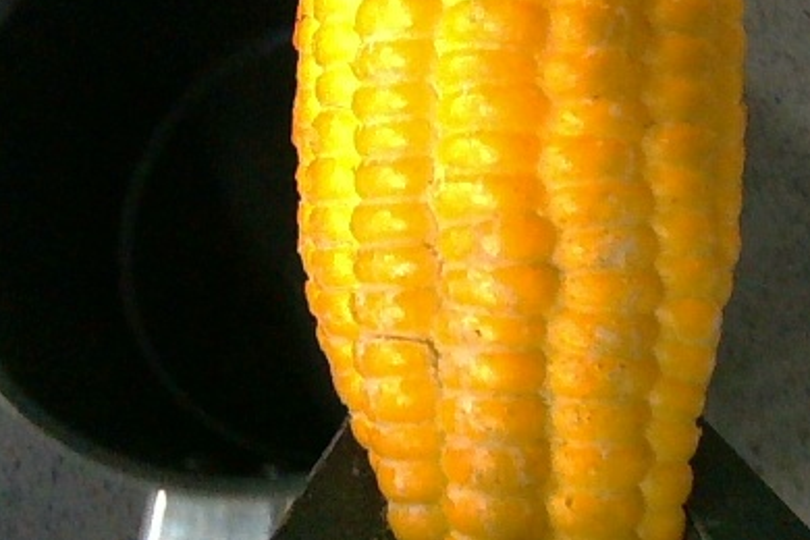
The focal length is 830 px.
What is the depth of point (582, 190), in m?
0.07
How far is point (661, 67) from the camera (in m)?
0.07
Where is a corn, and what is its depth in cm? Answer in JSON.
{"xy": [518, 36], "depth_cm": 6.9}
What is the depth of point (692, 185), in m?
0.07
